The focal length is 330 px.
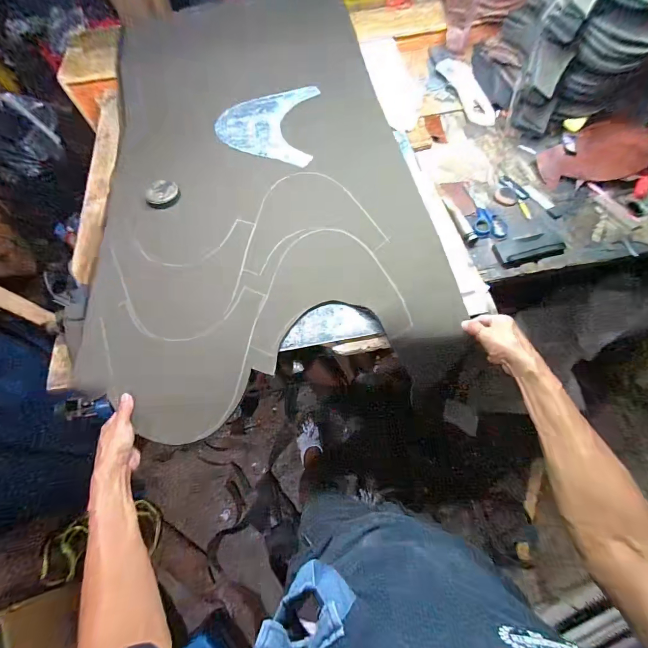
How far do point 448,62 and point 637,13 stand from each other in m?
0.433

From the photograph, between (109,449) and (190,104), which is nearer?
(109,449)

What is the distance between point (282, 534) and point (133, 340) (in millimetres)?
1049

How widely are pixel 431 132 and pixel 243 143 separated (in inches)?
19.97

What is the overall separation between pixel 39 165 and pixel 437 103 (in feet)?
6.317

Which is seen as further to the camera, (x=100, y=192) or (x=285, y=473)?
(x=285, y=473)

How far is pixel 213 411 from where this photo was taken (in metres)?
0.656

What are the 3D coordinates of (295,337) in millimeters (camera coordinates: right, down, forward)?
(-53, 26, 618)

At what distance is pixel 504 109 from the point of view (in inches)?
36.16

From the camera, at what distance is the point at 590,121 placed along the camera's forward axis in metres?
0.833

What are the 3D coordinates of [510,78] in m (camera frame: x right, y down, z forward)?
(0.532, -0.702, 0.933)

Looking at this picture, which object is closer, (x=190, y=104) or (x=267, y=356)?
(x=267, y=356)

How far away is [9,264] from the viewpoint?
1.315 m

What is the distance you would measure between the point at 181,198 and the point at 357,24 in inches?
33.29

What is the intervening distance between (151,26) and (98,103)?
0.979 ft

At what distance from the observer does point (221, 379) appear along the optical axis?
0.671 meters

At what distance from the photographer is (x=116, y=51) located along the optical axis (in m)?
0.995

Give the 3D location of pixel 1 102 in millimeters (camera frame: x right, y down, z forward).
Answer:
(-1473, -1011, 1492)

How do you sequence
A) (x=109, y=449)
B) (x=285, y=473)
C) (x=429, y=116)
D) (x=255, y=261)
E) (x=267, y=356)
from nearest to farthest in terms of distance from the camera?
(x=109, y=449) → (x=267, y=356) → (x=255, y=261) → (x=429, y=116) → (x=285, y=473)

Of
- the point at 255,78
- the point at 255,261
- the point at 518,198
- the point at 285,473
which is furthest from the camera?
the point at 285,473

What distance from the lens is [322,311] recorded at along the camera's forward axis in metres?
0.644

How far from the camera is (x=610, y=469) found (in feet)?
1.171

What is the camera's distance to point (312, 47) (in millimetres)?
1004
